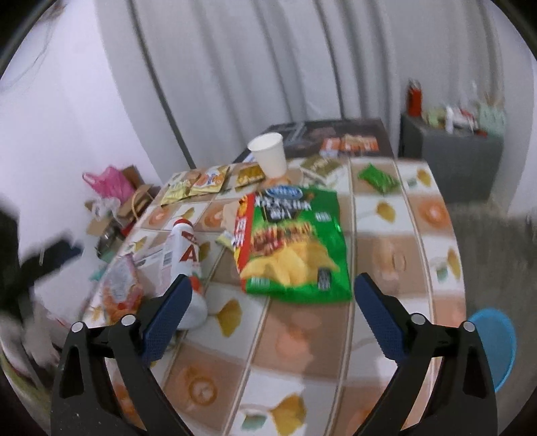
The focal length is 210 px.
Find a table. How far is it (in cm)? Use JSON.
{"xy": [433, 214], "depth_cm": 26.3}
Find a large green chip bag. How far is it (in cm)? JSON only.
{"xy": [295, 241], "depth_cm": 24.7}
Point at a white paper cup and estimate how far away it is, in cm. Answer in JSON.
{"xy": [270, 157], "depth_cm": 40.6}
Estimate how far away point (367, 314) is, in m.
0.087
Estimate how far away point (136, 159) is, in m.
0.990
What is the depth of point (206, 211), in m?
0.423
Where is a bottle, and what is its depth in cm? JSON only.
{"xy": [183, 254], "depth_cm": 25.5}
